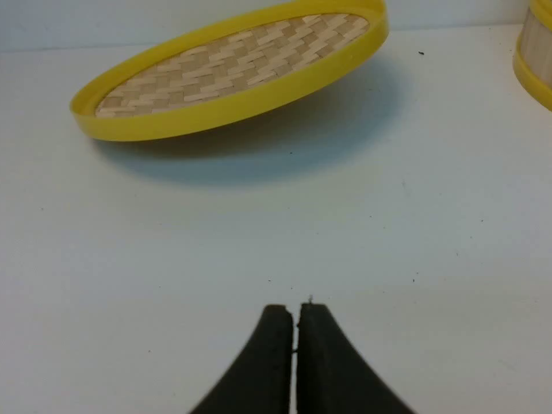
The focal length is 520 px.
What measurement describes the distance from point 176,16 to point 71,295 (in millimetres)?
355

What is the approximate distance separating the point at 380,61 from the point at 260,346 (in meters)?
0.466

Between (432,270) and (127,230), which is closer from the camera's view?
(432,270)

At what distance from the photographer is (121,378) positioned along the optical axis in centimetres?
26.2

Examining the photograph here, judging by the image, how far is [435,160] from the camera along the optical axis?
38.6 centimetres

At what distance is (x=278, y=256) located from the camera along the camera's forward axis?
1.049 ft

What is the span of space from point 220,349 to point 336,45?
10.31 inches

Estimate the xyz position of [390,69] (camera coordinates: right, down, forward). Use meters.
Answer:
(0.109, -0.132, 0.499)

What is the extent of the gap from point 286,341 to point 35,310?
0.249 metres

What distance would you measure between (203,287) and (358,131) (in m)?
0.193

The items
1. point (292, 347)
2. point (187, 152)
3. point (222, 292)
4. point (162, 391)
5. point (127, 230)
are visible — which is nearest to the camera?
point (292, 347)

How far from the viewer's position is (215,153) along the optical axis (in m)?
0.408

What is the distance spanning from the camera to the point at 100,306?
0.979 feet

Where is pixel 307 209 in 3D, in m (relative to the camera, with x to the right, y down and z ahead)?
(0.022, 0.001, 0.352)

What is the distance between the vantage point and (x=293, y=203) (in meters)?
0.357

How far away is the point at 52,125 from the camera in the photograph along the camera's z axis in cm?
45.6

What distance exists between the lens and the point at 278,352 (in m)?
0.092

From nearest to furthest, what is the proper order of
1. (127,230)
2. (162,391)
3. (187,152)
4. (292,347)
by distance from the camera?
(292,347) < (162,391) < (127,230) < (187,152)

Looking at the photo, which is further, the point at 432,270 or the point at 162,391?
the point at 432,270

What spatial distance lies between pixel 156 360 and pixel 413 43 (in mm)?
422

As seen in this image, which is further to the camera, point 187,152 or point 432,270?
point 187,152

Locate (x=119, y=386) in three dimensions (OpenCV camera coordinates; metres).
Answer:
(-0.077, 0.089, 0.259)

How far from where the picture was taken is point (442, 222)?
33.4cm
